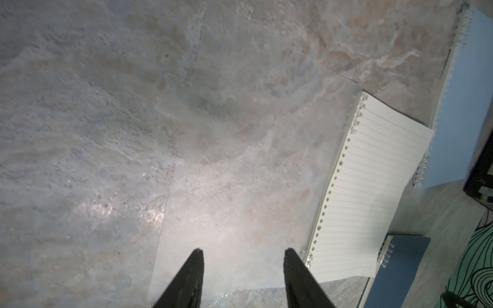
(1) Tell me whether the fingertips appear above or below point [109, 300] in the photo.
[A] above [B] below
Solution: A
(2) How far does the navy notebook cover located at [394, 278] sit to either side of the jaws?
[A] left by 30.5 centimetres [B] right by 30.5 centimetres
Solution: B
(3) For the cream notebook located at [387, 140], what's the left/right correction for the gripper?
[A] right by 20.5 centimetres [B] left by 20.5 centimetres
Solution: A
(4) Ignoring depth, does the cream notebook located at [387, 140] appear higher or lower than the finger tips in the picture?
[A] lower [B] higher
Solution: B
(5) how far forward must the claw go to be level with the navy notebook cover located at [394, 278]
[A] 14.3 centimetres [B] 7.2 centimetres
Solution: A
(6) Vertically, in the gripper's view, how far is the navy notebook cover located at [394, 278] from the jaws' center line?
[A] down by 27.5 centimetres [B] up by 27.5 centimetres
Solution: A
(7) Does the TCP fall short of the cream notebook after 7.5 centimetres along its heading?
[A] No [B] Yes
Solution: B
